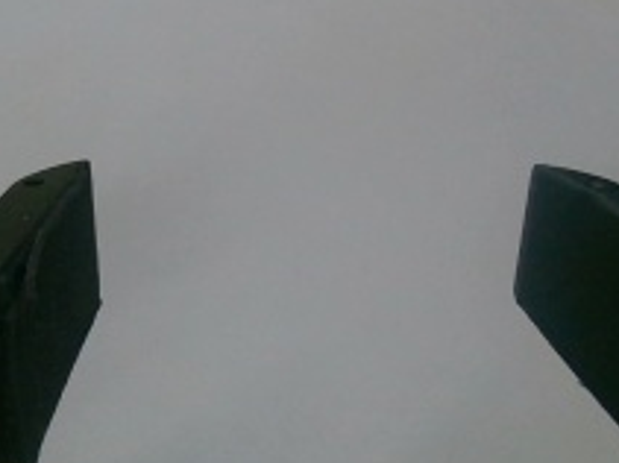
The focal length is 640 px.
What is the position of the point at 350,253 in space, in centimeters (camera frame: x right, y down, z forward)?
(1.6, 0.9, 26.9)

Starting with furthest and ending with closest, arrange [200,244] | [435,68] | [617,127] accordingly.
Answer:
[617,127]
[435,68]
[200,244]

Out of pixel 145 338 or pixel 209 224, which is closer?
pixel 145 338

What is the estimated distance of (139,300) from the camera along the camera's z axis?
0.746 ft

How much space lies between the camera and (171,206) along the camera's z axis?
250 mm

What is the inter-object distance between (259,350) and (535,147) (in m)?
0.19

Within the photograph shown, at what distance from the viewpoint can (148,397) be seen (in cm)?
21.3

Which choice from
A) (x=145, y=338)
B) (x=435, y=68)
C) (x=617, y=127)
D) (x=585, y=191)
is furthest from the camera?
(x=617, y=127)

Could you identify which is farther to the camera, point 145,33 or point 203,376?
point 145,33

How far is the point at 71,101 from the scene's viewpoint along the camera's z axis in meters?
0.26

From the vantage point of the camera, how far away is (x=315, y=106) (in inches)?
11.87

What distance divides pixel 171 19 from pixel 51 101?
7.7cm

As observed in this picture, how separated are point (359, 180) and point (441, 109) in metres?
0.07

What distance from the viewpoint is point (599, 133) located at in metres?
0.36

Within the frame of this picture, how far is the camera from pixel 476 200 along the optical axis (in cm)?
30.8

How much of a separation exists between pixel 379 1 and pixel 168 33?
0.13 m

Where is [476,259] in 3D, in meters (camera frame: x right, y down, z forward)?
(0.073, 0.012, 0.291)

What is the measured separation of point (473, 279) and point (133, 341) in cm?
14.8

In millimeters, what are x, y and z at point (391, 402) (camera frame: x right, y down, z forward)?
(30, 63, 244)

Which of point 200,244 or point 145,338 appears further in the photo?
point 200,244

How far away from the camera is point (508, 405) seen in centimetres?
26.1

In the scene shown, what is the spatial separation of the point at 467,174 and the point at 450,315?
0.08 metres

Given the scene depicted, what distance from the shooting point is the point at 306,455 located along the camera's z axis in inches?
8.78
